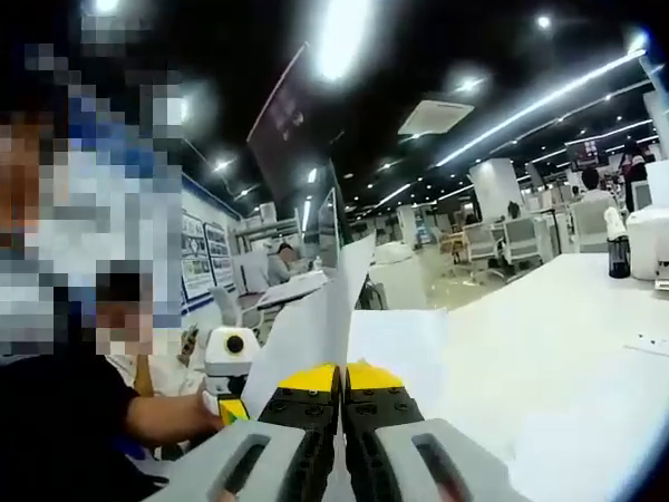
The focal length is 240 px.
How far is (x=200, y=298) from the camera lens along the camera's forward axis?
102.26 inches

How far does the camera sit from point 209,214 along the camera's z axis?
361.3 centimetres

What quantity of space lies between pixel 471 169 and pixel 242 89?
15.943 ft

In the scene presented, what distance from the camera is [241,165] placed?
360.6cm

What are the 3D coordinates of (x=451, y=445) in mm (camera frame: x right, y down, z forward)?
(32, 54, 42)

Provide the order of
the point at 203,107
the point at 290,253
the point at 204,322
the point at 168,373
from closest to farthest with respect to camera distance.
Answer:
the point at 168,373 → the point at 203,107 → the point at 204,322 → the point at 290,253

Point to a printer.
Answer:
(668,239)

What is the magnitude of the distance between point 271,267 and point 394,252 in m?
2.13

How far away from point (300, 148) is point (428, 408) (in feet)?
2.58

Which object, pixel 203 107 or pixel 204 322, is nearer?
pixel 203 107

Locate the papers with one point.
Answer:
(311,317)

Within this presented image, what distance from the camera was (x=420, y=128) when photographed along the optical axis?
3.00 meters

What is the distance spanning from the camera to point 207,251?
3.26m

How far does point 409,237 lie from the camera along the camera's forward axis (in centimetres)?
455.4

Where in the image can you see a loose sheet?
(400, 339)

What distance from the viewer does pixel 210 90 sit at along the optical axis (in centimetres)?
179.8

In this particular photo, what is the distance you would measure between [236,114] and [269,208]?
260.0 centimetres

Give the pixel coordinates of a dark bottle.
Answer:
(617,244)

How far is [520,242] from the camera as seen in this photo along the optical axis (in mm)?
2180

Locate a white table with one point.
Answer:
(562, 356)

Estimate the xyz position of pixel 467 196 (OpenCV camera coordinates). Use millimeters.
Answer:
(2901, -1209, 4452)

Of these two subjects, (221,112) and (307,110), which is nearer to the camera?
(307,110)
